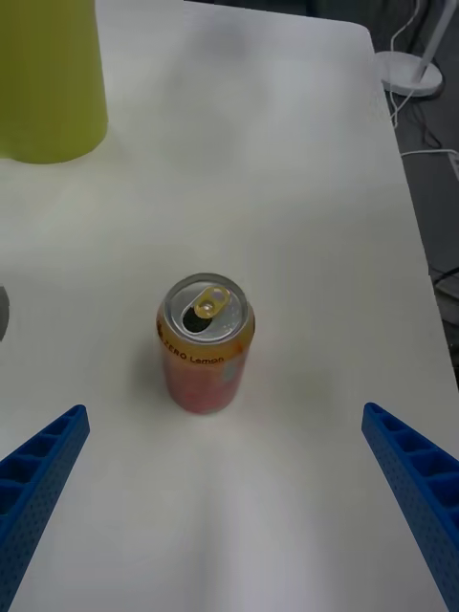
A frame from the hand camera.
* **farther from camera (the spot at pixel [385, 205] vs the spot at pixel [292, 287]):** The spot at pixel [385, 205].
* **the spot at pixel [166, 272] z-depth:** 42 cm.
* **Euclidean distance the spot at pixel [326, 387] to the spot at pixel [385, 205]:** 29 cm.
